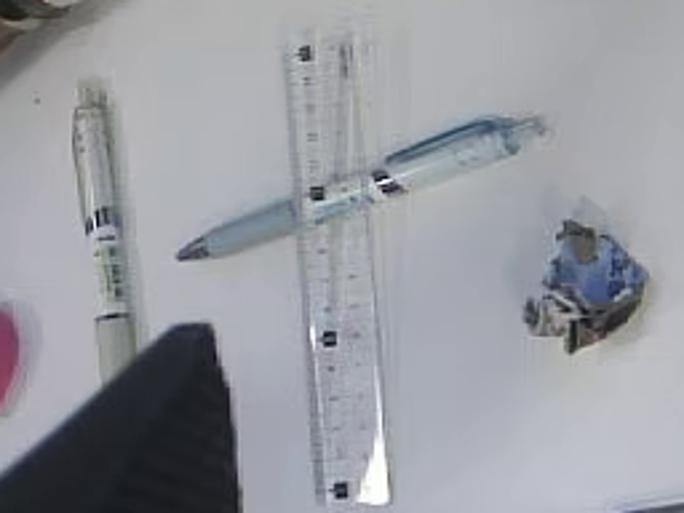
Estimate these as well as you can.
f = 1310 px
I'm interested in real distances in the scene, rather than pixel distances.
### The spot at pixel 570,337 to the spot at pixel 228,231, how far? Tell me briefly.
Estimated: 146 mm.

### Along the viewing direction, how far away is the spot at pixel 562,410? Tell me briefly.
Somewhere near 424 mm.

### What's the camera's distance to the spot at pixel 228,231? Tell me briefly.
Estimated at 493 mm.

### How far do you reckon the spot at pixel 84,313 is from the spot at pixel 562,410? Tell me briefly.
Looks like 204 mm.

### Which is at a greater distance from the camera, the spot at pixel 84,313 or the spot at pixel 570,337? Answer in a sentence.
That would be the spot at pixel 84,313.

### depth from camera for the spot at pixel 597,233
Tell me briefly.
417 mm or so.

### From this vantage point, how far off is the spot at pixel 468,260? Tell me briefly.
Looks like 446 mm.

